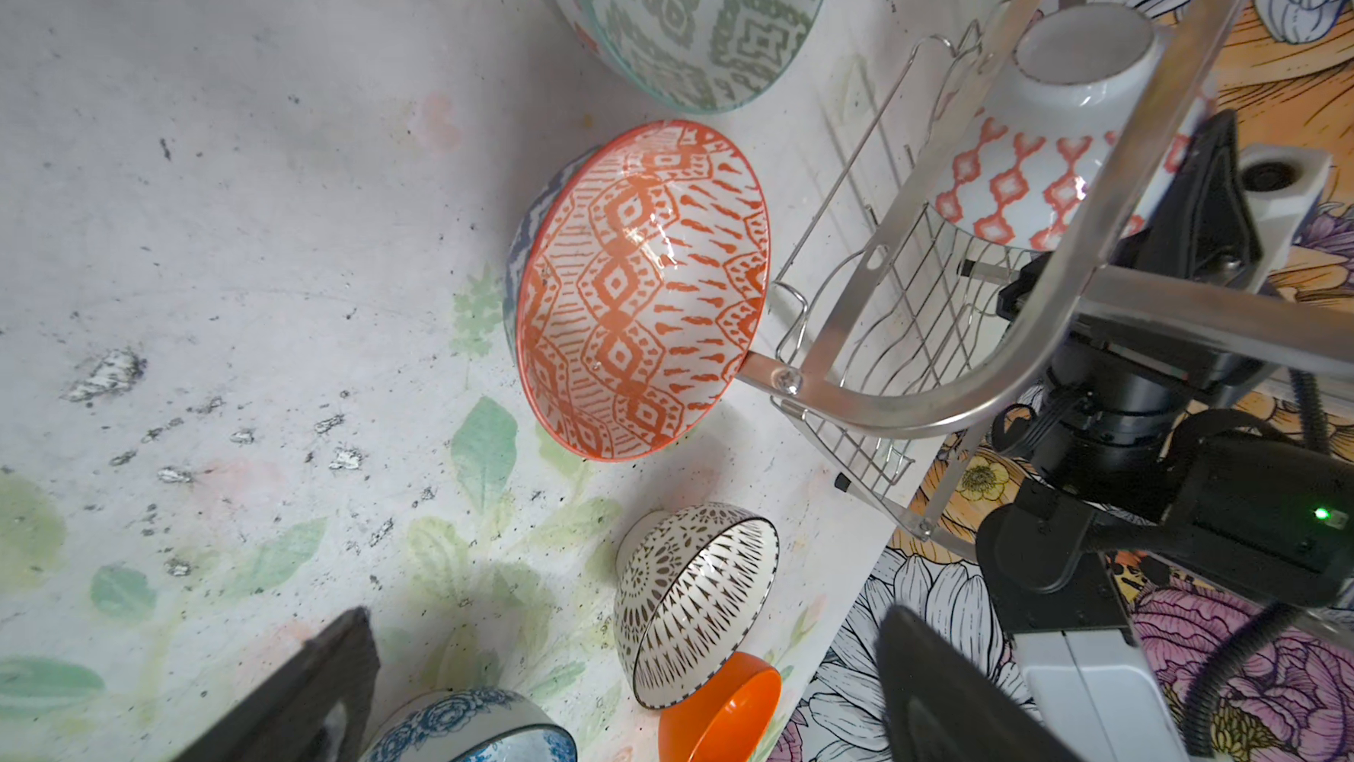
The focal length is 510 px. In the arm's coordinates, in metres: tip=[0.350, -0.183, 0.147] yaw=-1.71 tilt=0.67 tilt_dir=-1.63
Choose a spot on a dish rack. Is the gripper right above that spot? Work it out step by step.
Dish rack: at (905, 419)
Going straight down, the gripper lands at: (396, 371)
Gap right in the image ≈ 0.130 m
Gap up in the image ≈ -0.008 m
Image right, in the arm's axes = (cos(yaw), sin(yaw)) = (cos(-1.71), sin(-1.71)) = (-0.139, -0.990)
Image up, in the arm's axes = (-sin(yaw), cos(yaw)) = (0.990, -0.139)
Move = gap right * image right + gap up * image up = 0.130 * (-0.139, -0.990) + (-0.008) * (0.990, -0.139) = (-0.026, -0.128) m
Target = tip + move = (0.350, -0.183) + (-0.026, -0.128) = (0.324, -0.311) m
Distance to move = sqrt((-0.026)^2 + (-0.128)^2) = 0.131 m
Lined up (within 0.02 m)? 0.131 >= 0.02, so no
